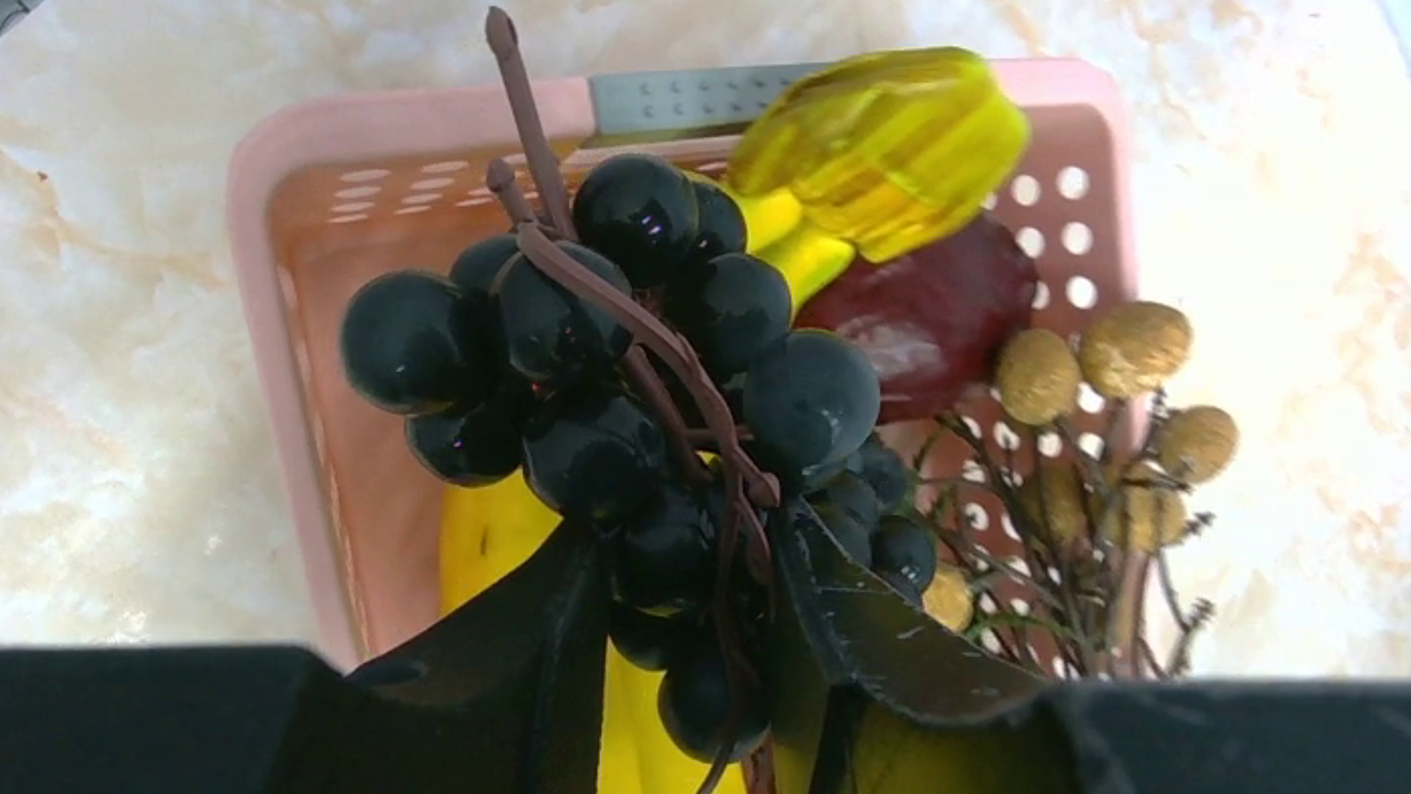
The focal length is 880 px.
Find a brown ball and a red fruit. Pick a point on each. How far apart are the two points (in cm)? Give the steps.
Brown ball: at (1133, 352), depth: about 21.1 cm
Red fruit: at (931, 308), depth: about 21.3 cm
Difference in the image plane: about 5.0 cm
Depth difference = 21.3 - 21.1 = 0.2 cm
Total distance = sqrt(difference in the image plane^2 + depth difference^2) = sqrt(5.0^2 + 0.2^2) = 5.0 cm
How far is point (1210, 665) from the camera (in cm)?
39.2
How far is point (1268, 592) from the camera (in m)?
0.407
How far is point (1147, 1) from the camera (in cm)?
34.1
